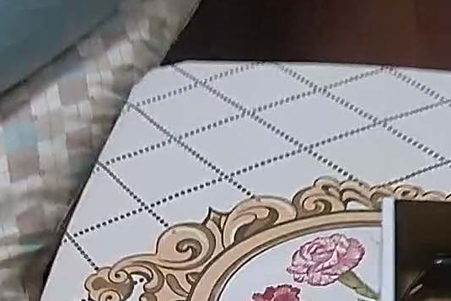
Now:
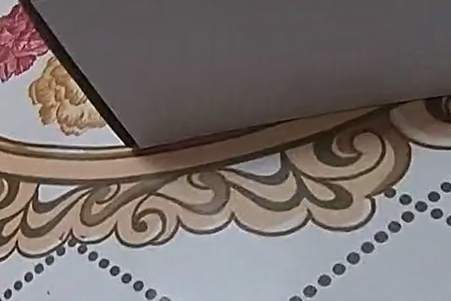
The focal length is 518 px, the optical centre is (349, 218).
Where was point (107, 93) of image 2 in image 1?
out of view
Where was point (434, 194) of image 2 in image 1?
out of view
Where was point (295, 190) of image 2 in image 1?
out of view
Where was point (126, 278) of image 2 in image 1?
out of view
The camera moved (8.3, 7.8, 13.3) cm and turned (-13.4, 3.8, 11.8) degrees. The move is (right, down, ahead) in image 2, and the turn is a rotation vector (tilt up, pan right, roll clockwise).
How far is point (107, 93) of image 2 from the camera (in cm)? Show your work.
Match in image 1: out of view, so can't triangulate
Estimated depth: about 12.5 cm
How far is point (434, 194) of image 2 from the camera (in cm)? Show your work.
Match in image 1: out of view, so can't triangulate
Estimated depth: about 14.6 cm
